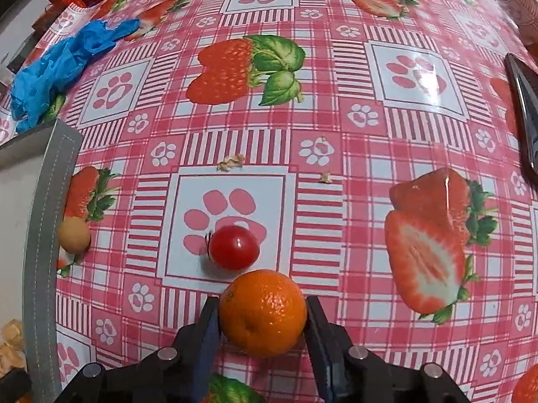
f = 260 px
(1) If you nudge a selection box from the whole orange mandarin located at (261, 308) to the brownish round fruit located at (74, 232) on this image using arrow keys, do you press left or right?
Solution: left
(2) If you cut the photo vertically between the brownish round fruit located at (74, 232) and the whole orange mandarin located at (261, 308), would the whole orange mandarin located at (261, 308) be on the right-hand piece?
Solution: yes
